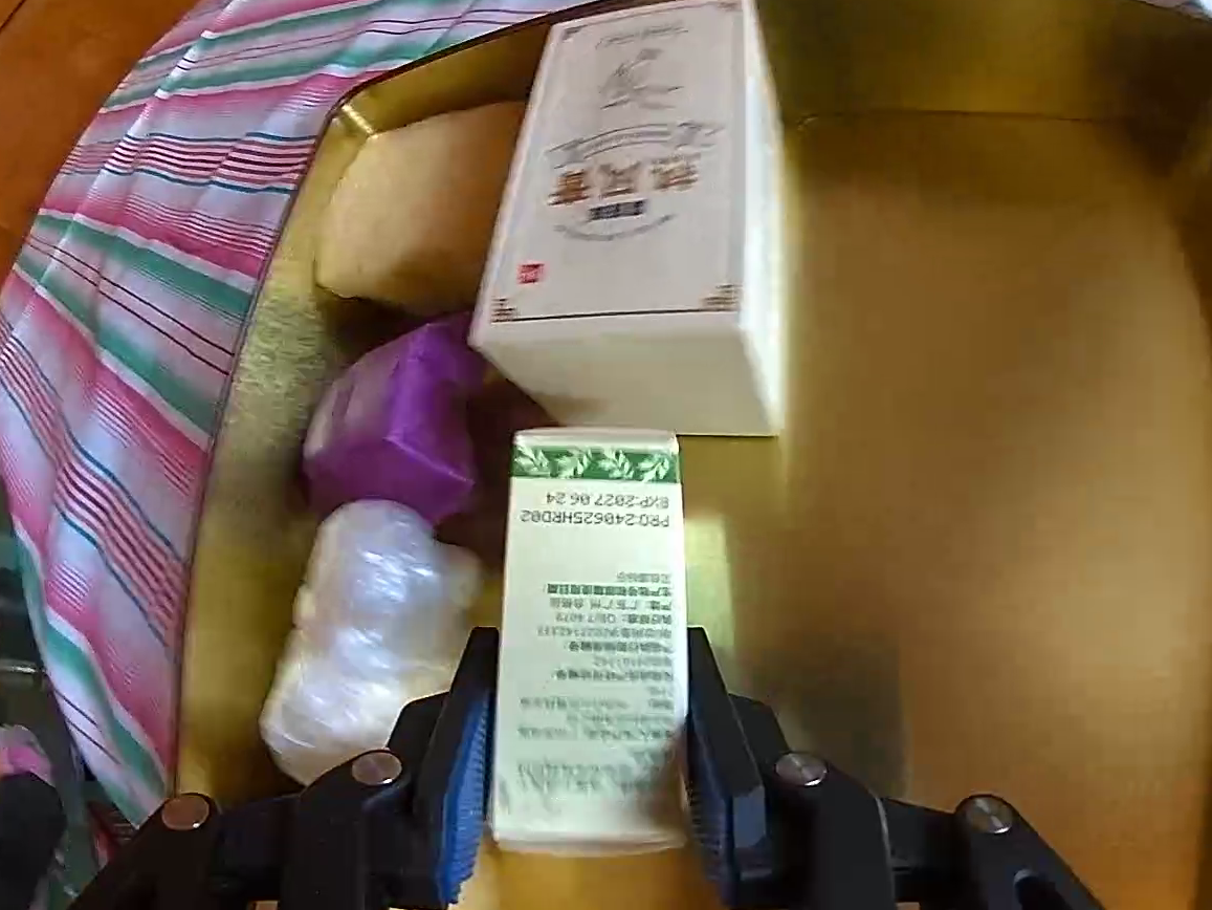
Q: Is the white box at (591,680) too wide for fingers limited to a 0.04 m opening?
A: no
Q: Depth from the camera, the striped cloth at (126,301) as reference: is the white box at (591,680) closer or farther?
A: closer
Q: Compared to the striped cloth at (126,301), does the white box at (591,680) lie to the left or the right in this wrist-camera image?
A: right
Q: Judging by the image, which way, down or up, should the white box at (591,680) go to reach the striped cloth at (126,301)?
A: up
